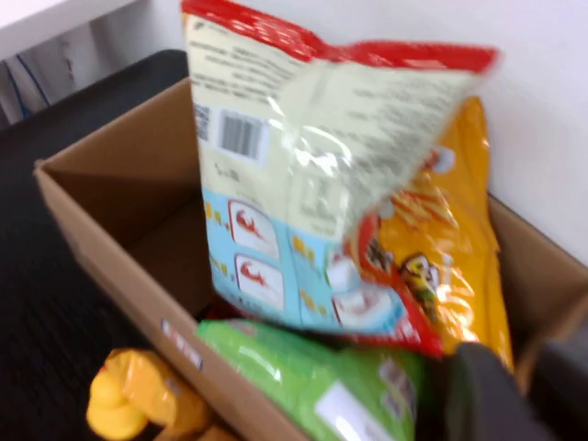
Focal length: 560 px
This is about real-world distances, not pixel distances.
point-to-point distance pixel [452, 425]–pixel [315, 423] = 18.1 centimetres
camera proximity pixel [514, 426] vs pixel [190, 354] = Pixel [514, 426]
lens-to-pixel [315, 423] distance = 28.4 centimetres
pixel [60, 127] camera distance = 56.4 centimetres
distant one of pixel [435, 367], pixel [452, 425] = Pixel [435, 367]
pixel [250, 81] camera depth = 25.3 centimetres
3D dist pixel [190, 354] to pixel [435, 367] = 16.8 centimetres
